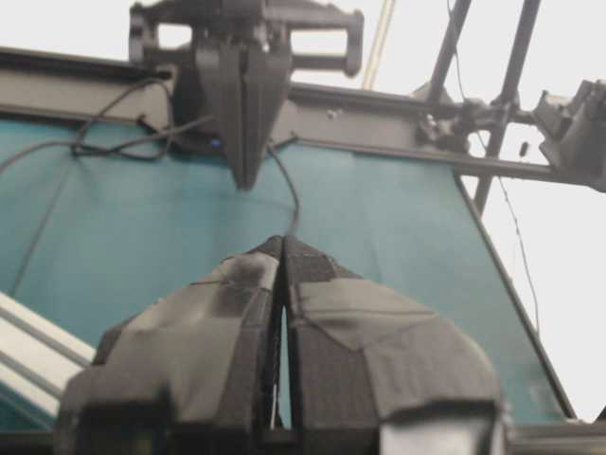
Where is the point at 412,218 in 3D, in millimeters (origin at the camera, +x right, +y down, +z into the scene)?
(133, -4, 665)

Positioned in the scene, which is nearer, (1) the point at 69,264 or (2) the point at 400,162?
(1) the point at 69,264

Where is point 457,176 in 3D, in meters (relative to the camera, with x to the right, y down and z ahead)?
(0.209, -0.057, 0.756)

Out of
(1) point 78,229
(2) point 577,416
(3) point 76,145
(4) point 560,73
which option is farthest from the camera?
(4) point 560,73

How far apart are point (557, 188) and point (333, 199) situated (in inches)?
12.08

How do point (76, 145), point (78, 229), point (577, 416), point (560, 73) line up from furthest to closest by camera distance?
point (560, 73) > point (76, 145) > point (78, 229) > point (577, 416)

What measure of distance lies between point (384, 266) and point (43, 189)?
351mm

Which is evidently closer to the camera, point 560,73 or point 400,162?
point 400,162

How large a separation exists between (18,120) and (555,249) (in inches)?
24.75

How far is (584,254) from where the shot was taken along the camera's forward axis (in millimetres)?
662

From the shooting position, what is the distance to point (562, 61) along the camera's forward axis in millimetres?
1299

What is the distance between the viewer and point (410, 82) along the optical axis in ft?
4.421

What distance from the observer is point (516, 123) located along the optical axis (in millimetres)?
886

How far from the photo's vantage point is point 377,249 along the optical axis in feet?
2.005

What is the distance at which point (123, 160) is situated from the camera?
0.668 meters

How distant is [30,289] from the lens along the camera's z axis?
49.8cm

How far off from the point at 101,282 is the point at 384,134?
17.70 inches

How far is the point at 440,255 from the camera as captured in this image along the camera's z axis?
61.9 cm

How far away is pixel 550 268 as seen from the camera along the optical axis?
0.631 metres

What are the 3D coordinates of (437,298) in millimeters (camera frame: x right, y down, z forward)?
(138, 71, 566)

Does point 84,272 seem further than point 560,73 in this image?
No

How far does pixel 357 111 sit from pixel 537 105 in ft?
0.899

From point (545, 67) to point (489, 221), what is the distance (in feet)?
2.532
